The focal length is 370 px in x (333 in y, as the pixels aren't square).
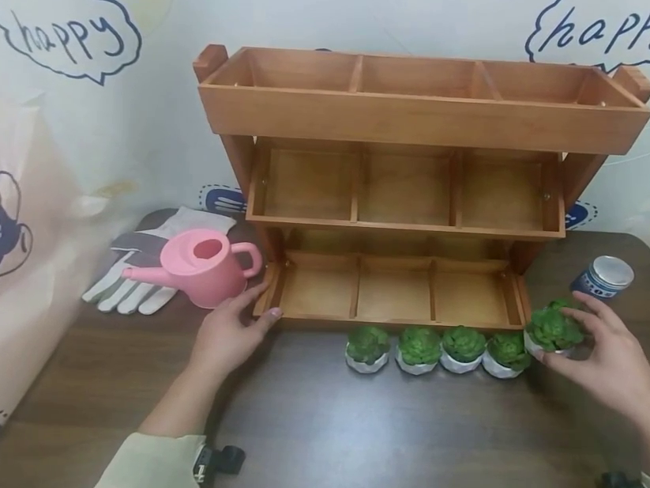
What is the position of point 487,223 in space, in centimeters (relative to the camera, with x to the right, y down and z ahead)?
(22.6, -3.1, 49.1)

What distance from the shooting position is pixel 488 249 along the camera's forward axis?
68.2 centimetres

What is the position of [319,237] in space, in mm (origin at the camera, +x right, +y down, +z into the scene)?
(-10, -15, 729)

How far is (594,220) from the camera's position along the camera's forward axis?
0.649m

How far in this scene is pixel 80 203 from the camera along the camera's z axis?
26.59 inches

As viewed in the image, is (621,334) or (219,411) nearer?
(621,334)

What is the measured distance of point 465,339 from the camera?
516 millimetres

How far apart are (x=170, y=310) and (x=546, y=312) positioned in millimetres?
585

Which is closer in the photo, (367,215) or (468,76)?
(468,76)

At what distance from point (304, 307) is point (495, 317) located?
1.047 ft

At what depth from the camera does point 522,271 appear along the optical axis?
1.901ft

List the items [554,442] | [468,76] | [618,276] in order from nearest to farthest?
[468,76] → [554,442] → [618,276]

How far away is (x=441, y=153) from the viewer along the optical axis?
1.606 feet

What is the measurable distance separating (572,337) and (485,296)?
17.0 cm

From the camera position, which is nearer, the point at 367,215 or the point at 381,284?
the point at 367,215

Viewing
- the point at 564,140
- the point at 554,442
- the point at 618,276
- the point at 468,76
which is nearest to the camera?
the point at 564,140

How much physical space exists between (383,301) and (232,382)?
0.263 metres

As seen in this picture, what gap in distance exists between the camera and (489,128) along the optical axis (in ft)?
1.023

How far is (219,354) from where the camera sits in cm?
49.0

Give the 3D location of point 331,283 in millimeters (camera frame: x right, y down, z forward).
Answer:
(13, 77, 673)

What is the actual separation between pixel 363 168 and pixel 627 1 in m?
0.355

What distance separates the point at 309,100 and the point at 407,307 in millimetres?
417

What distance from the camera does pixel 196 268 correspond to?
568mm
